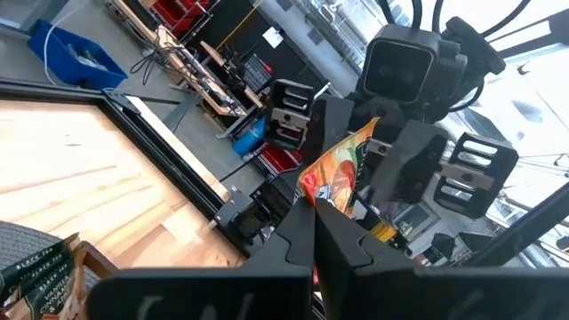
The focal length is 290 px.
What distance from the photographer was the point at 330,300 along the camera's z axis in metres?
0.079

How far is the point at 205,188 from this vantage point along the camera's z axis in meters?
0.596

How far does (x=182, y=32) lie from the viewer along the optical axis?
4358 mm

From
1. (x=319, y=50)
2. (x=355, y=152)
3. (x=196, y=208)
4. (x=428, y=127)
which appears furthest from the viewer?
(x=319, y=50)

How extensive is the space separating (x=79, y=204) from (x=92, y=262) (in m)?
0.156

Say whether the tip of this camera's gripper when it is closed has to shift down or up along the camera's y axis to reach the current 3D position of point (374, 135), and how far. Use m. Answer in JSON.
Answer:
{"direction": "up", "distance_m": 0.040}

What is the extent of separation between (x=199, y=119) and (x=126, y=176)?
149.93 inches

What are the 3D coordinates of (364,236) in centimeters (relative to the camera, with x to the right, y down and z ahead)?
(2.0, 1.9, 7.3)

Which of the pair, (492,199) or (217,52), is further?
(217,52)

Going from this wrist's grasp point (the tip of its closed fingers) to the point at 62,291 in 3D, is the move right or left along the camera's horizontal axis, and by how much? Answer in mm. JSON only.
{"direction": "left", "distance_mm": 168}

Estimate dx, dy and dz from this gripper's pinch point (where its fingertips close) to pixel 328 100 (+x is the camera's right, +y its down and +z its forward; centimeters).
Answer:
(2.0, -6.5, 10.0)

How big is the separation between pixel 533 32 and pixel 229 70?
3.493 meters

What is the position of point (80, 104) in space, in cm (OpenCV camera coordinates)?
(-35.5, -10.0, 49.0)

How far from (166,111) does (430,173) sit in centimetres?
340.9

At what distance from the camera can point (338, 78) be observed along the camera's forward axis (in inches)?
183.90

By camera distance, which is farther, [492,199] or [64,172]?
[64,172]

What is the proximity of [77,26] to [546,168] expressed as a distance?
5319mm

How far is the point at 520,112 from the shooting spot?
3.260 metres

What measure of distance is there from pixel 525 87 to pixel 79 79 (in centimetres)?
418.6

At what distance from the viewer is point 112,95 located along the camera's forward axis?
557mm

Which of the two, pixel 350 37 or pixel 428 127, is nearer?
pixel 428 127

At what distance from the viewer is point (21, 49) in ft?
6.586

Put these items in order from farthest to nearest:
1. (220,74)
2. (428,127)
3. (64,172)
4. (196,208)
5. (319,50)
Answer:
(319,50) > (220,74) > (196,208) > (64,172) > (428,127)

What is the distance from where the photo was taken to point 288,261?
0.061m

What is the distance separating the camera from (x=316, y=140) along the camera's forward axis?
21.7cm

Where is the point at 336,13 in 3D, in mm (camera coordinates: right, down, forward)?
(753, -2258, 4341)

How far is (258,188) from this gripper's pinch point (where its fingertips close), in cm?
44.4
